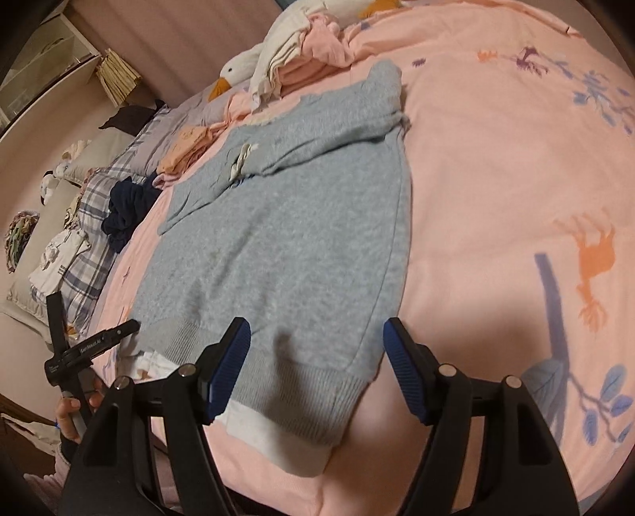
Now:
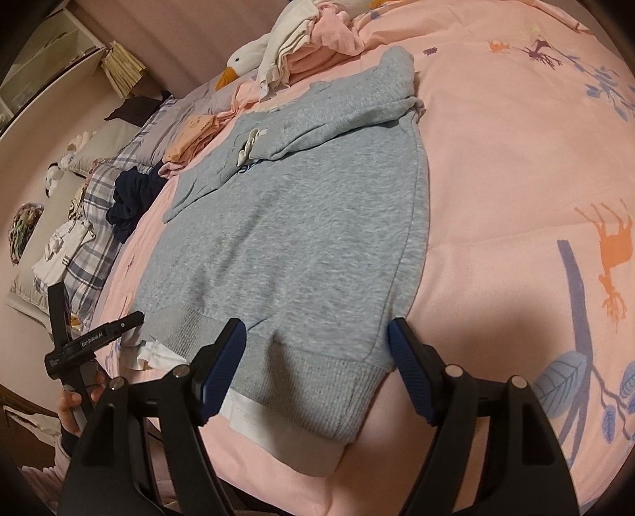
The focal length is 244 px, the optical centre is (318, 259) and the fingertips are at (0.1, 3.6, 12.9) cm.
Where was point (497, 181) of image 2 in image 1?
[478, 195]
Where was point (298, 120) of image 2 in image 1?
[288, 135]
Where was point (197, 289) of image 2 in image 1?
[193, 303]
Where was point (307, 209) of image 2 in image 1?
[296, 226]
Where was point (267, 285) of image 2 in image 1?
[259, 299]
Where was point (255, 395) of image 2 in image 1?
[249, 402]
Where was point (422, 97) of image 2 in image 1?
[409, 112]
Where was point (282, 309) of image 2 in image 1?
[273, 321]
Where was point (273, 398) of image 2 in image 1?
[265, 404]
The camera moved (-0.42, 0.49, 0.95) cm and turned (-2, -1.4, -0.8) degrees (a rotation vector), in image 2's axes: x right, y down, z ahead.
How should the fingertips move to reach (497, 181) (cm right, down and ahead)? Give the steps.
Same point in image 1: (478, 195)
Lens distortion: too large to triangulate
Depth ~ 11.7 cm
Right of the camera ~ 11.3 cm
Down from the camera ~ -4.9 cm
Offset = (right, down, depth) - fingertips = (11.3, -4.9, 11.7) - (0.1, 3.6, 12.9) = (11.2, -8.5, -1.2) cm
Between the fingers? no
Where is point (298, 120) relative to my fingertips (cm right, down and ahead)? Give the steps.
Same point in image 1: (288, 135)
Lens distortion: too large to triangulate
Depth ~ 28.0 cm
Right of the camera ~ -2.6 cm
Down from the camera ~ -18.1 cm
Offset = (right, down, depth) - fingertips = (-2.6, -18.1, 28.0) - (0.1, 3.6, 12.9) = (-2.7, -21.7, 15.1) cm
Between the fingers? no
